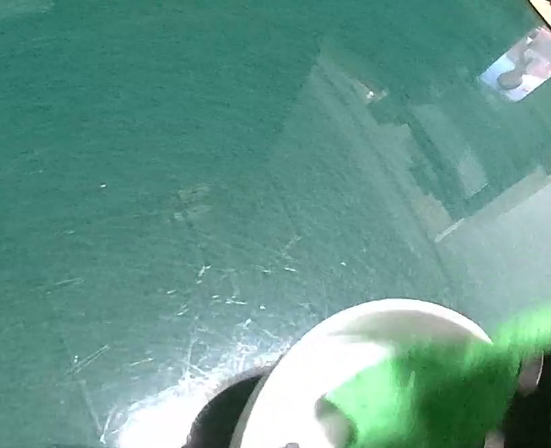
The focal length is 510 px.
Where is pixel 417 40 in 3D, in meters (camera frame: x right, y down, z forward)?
(0.094, -0.127, 0.314)

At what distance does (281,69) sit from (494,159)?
0.136 metres

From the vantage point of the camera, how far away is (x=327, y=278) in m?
0.202

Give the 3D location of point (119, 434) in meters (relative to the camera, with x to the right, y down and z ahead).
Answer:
(-0.051, 0.068, 0.149)

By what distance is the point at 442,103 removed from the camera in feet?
0.944

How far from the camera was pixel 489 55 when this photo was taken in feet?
1.132

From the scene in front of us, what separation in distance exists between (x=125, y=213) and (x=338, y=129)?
0.113m

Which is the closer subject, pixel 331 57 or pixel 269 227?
pixel 269 227

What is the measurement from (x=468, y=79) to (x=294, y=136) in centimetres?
15.8

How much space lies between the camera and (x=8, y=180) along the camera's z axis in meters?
0.177

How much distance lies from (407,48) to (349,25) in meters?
0.040

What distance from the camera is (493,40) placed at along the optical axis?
0.361 m

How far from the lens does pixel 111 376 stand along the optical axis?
0.515 ft

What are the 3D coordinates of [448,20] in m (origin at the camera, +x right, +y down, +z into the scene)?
(0.130, -0.160, 0.346)

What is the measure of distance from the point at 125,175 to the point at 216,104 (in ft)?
0.189

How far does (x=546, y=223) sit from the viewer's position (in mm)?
276

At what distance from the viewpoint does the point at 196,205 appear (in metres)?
0.198

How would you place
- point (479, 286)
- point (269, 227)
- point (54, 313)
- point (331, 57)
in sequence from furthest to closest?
point (331, 57), point (479, 286), point (269, 227), point (54, 313)

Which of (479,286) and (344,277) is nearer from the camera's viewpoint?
(344,277)

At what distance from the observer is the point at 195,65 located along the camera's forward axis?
234mm

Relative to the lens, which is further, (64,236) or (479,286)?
(479,286)

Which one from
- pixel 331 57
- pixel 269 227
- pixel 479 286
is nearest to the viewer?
pixel 269 227

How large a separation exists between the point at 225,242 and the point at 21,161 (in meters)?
0.089
